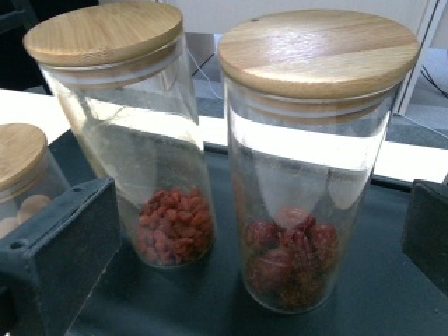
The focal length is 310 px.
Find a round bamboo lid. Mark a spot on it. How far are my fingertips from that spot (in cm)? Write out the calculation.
Where the fingertips would meet: at (254, 185), depth ≈ 11.2 cm
Round bamboo lid: at (104, 34), depth ≈ 12.3 cm
Forward = object depth - fingertip depth = 12.3 - 11.2 = 1.1 cm
Right of the fingertips ≈ -6.0 cm
Down from the fingertips ≈ -6.1 cm
Straight-line distance = √(forward² + right² + down²) = √(1.1² + (-6.0)² + (-6.1)²) = 8.6 cm
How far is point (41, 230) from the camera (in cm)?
6.2
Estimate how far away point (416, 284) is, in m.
0.200
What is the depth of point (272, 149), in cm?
11.1
